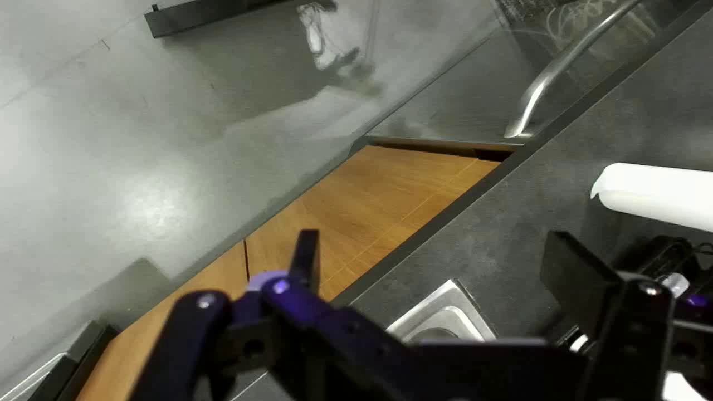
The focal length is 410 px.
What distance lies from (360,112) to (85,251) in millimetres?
913

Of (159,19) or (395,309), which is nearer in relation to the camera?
(395,309)

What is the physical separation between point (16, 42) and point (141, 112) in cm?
31.3

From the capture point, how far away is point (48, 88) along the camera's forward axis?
106.7 cm

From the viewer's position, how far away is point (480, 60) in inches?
51.38

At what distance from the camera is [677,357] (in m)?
0.11

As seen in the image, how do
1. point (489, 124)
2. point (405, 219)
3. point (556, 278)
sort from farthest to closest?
point (489, 124), point (405, 219), point (556, 278)

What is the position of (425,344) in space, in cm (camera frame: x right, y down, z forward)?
(1.4, 3.0, 8.7)

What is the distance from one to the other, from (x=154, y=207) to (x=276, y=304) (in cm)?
123.7

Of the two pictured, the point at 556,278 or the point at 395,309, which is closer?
the point at 556,278

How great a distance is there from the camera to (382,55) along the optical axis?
4.378ft

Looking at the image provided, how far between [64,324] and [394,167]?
1.05 m

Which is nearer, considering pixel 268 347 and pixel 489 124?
pixel 268 347

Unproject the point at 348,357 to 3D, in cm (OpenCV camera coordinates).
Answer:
(-0.2, 3.1, 8.1)

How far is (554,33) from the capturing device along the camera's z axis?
44.09 inches

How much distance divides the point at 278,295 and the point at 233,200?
3.980 feet

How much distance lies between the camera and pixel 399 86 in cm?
136.9

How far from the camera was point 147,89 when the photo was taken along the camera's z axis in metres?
1.14

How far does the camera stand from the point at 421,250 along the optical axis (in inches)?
19.65

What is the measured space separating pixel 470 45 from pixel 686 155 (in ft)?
3.11

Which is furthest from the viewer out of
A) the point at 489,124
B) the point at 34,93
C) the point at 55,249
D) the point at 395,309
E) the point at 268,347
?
the point at 55,249

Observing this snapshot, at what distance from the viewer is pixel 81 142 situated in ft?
3.66

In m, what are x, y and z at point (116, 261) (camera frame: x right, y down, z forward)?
(-0.702, 0.177, 1.194)
